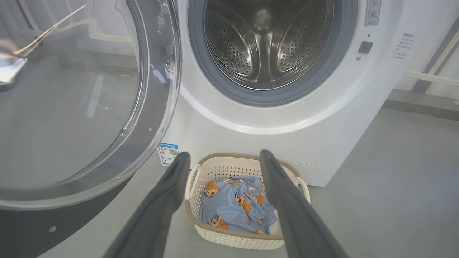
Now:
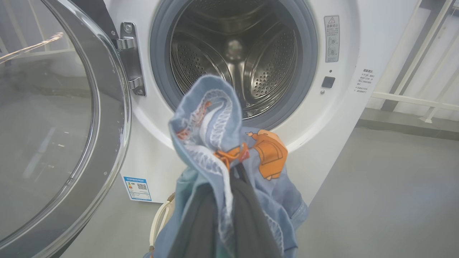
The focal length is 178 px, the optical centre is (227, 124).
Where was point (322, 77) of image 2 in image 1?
[360, 42]
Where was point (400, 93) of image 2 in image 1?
[435, 73]
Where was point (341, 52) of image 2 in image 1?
[381, 15]
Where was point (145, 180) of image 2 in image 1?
[176, 146]
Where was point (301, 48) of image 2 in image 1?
[340, 11]
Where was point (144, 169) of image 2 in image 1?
[177, 135]
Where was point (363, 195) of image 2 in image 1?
[387, 173]
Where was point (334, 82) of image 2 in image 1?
[372, 47]
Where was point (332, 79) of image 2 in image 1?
[370, 44]
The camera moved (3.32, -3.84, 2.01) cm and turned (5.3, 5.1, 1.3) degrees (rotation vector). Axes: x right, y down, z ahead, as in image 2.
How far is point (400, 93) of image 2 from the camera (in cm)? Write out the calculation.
Match in image 1: (435, 73)
Lens distortion: too large to triangulate
Estimated depth ~ 118.1 cm
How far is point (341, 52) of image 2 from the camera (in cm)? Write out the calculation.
Match in image 1: (381, 15)
Lens distortion: too large to triangulate
Estimated depth ~ 31.5 cm
